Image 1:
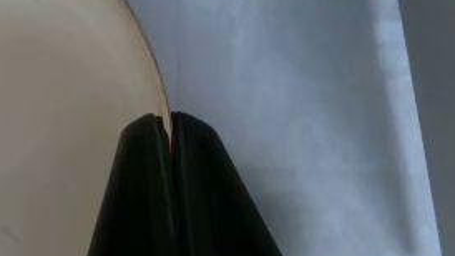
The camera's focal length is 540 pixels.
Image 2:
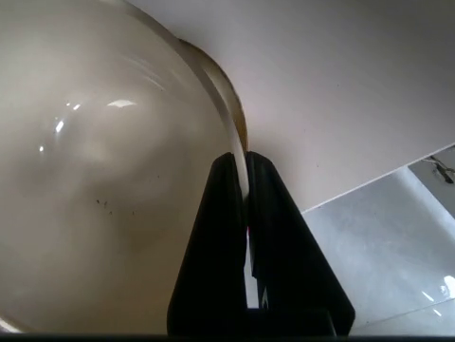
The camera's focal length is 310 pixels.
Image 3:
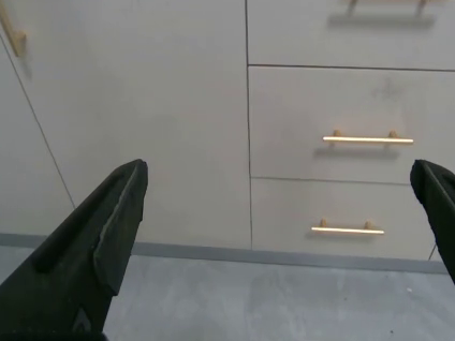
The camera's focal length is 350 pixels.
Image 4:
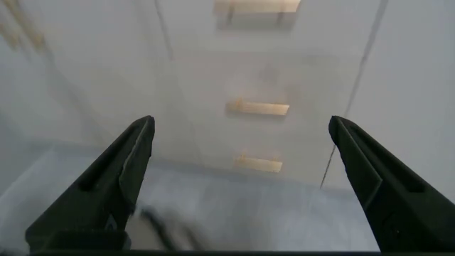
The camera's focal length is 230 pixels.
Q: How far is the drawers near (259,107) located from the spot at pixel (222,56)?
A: My estimate is 14.8 centimetres.
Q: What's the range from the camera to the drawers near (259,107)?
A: Roughly 55.4 centimetres.
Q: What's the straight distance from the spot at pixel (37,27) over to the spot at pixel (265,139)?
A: 64.9 centimetres or so.
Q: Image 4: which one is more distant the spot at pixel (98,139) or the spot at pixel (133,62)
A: The farther one is the spot at pixel (98,139).
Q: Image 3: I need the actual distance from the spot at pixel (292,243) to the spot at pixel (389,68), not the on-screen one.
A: They're about 41.7 centimetres apart.
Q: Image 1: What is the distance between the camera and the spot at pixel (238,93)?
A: 78.5 centimetres, roughly.
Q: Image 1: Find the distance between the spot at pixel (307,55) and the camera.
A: Maybe 78.0 centimetres.
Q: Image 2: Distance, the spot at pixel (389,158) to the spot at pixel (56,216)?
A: Roughly 18.8 centimetres in a straight line.
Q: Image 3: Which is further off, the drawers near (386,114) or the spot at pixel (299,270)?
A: The spot at pixel (299,270) lies farther out.
